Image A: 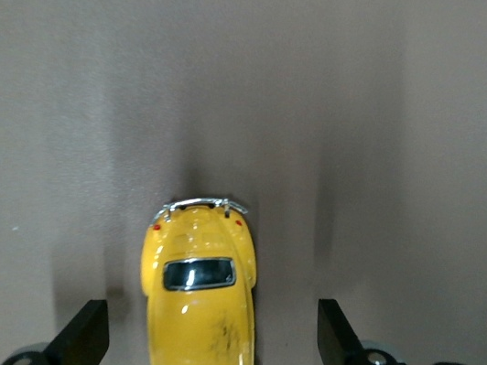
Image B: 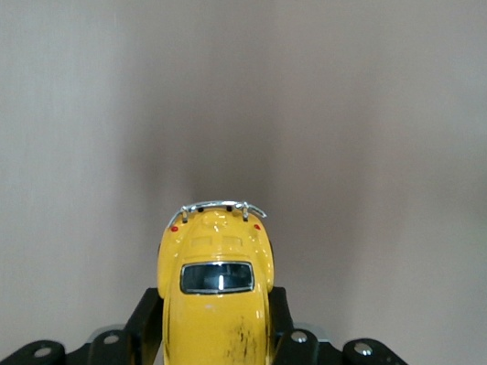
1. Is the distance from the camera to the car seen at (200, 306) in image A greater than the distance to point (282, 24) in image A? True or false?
False.
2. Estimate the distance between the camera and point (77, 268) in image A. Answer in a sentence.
The z-distance from the camera to point (77, 268) in image A is 6.0 inches.
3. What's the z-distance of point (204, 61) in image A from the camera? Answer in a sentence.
Relative to the camera, point (204, 61) in image A sits at a depth of 6.0 inches.
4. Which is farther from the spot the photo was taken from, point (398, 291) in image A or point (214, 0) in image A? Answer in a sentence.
From the camera's viewpoint, the farther of point (398, 291) in image A and point (214, 0) in image A is point (398, 291) in image A.
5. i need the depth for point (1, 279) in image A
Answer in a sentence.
In camera coordinates, point (1, 279) in image A has a depth of 5.9 inches.
